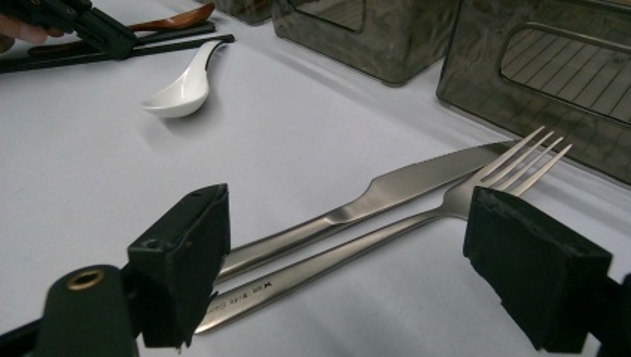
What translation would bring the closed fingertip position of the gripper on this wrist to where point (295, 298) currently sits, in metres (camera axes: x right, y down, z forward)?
(-0.017, 0.045, 0.027)

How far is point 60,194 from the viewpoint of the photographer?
195mm

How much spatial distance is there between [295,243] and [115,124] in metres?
0.18

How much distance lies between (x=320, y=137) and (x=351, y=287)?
0.332 feet

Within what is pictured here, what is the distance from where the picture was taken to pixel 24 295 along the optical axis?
0.497 feet

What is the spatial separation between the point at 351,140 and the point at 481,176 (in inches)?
3.00

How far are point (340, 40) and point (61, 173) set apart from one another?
0.704ft

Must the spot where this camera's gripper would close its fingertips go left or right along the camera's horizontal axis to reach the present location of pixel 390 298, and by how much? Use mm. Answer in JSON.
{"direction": "right", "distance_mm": 23}

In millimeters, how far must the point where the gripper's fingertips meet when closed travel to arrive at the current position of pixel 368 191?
62

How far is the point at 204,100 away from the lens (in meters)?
0.23

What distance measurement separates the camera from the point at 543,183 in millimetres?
169

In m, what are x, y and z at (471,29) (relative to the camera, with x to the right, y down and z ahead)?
(0.087, -0.083, 0.179)

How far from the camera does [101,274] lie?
0.204 feet

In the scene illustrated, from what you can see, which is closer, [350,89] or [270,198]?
[270,198]

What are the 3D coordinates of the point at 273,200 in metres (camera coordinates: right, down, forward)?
(-0.023, 0.012, 0.177)

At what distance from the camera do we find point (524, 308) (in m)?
0.07

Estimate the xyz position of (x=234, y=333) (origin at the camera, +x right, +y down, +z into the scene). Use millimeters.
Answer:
(-33, 63, 131)

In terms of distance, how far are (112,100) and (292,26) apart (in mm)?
163

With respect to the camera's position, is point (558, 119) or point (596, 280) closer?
point (596, 280)

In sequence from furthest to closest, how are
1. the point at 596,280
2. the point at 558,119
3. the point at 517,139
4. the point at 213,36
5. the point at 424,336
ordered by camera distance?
the point at 213,36, the point at 517,139, the point at 558,119, the point at 424,336, the point at 596,280

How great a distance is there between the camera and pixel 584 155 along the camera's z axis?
0.563 ft

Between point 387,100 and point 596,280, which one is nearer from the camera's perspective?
point 596,280

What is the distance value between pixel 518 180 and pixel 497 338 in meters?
0.08

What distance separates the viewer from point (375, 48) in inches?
8.99

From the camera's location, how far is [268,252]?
0.15 m

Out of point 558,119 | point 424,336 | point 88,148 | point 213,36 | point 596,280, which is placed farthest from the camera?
point 213,36

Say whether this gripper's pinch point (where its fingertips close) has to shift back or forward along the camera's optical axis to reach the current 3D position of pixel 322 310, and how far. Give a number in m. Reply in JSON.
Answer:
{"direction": "forward", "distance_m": 0.022}
